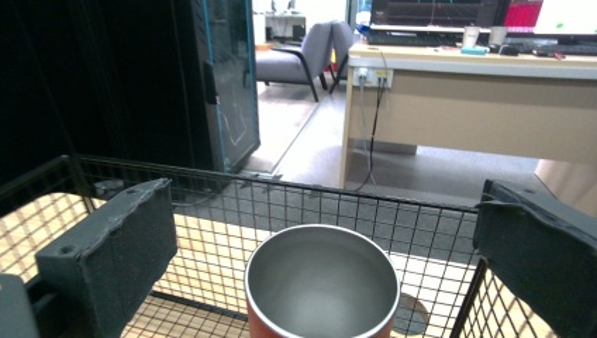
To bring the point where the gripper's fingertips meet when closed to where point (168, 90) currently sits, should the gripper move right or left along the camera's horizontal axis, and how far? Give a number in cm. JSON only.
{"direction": "left", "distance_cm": 53.8}

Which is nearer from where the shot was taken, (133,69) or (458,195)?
(133,69)

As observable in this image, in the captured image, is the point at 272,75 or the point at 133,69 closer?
the point at 133,69

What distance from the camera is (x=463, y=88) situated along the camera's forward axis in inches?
50.93

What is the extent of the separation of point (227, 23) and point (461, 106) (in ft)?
3.816

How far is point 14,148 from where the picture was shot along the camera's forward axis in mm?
1044

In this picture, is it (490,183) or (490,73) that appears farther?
(490,73)

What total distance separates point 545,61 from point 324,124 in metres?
1.599

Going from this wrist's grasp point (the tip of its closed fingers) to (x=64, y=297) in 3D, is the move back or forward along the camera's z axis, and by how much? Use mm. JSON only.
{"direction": "back", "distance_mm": 56}

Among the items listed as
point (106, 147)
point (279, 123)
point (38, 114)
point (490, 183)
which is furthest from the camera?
point (279, 123)

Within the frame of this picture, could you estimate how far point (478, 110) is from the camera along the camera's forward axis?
1319 mm

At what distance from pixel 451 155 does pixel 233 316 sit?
213.5 centimetres

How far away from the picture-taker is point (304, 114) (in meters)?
2.835

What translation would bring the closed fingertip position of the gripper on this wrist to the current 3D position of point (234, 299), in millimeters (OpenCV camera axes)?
(-75, 130, 207)

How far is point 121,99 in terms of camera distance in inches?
51.09

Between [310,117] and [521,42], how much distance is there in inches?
64.23

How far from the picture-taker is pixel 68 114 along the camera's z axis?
1185 millimetres

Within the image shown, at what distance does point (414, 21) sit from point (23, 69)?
5.516 feet

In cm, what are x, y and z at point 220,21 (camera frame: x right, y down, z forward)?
(-36.8, -69.6, 144.5)

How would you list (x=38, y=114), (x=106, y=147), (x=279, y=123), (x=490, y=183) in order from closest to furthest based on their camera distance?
1. (x=490, y=183)
2. (x=38, y=114)
3. (x=106, y=147)
4. (x=279, y=123)

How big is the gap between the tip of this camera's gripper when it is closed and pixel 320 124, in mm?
2532

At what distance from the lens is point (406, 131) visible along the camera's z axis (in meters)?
1.437

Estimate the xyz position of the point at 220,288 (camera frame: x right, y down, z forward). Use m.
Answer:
(-0.084, 0.130, 0.332)

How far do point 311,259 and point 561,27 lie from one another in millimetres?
1847

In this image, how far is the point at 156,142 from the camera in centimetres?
136.7

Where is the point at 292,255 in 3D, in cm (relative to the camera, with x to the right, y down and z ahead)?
(-0.4, 6.0, 21.0)

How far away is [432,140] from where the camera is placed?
1425 mm
